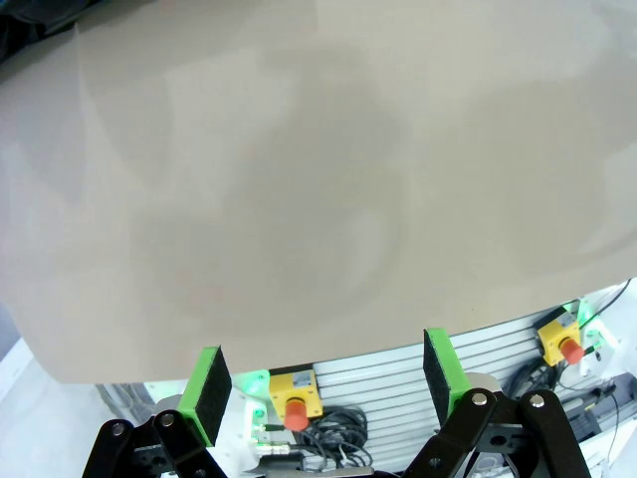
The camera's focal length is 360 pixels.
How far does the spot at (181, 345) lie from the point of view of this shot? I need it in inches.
About 15.1 in
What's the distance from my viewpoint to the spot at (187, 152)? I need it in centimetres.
About 30.0 cm
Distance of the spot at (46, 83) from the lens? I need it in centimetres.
About 25.6 cm
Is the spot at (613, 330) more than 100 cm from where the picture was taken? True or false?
False
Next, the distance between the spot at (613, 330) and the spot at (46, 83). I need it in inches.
About 36.6 in
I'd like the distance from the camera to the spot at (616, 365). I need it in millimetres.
About 513 mm
